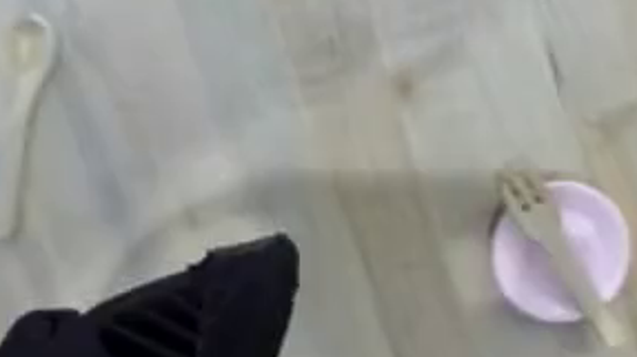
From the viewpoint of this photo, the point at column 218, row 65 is 439 mm away.
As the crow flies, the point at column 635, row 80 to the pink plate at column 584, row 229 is 90 mm.
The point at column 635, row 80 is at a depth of 441 mm.
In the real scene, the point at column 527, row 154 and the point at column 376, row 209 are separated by 90 mm, point to point.
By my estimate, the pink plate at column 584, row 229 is 440 mm from the camera.
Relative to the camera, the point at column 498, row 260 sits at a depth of 435 mm.
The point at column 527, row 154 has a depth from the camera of 443 mm.
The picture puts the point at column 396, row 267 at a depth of 445 mm.
